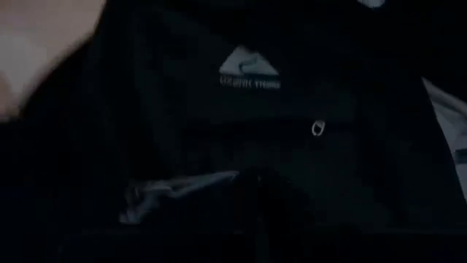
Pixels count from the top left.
The span of the logo @ (x=246, y=71) from edge to edge is 2.0 inches.
The range from the camera to the logo @ (x=246, y=71) is 8.8 inches.
